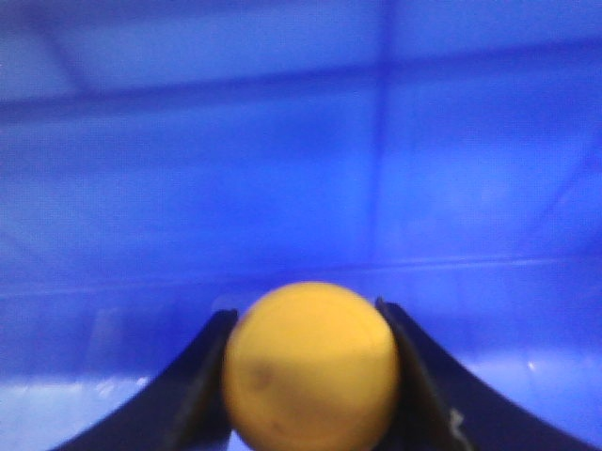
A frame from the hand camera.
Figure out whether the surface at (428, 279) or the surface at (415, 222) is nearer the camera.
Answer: surface at (415, 222)
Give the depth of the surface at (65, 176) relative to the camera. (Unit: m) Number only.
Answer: 0.148
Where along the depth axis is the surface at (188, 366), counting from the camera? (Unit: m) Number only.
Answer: 0.086
